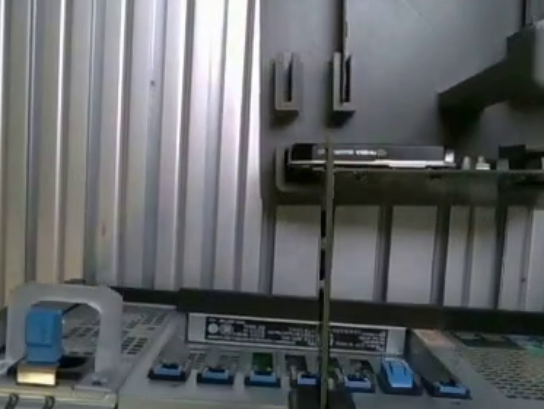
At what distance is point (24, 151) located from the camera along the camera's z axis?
381 mm

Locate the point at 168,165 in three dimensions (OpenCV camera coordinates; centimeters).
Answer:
(-6.9, -2.5, 38.3)

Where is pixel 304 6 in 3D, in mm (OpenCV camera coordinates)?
(21, -128, 380)

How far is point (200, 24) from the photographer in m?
0.38

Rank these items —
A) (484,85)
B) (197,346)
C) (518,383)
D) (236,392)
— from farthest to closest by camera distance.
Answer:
(197,346), (484,85), (518,383), (236,392)

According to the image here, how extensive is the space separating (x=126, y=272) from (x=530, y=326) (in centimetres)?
27.0

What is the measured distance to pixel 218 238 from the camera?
0.38 meters

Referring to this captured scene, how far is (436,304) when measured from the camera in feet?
1.27

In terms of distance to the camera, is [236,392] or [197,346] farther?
[197,346]

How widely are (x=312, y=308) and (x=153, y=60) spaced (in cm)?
19.3

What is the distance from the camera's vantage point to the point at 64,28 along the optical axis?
38.2 cm

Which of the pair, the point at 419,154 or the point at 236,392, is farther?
the point at 419,154

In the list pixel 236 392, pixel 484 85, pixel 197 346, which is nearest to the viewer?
pixel 236 392

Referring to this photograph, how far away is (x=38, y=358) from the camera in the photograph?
0.23 m

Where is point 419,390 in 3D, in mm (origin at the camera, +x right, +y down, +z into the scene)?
(64, 81, 244)

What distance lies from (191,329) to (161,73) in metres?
0.17

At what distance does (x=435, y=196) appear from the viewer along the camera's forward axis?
383mm

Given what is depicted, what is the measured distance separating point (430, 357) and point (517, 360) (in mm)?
46

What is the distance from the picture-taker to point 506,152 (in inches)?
14.68

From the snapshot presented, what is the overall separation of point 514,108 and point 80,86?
286 millimetres

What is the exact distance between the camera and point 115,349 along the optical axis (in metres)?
0.25

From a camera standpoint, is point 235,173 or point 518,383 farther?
point 235,173

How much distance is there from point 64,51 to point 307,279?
0.719 ft
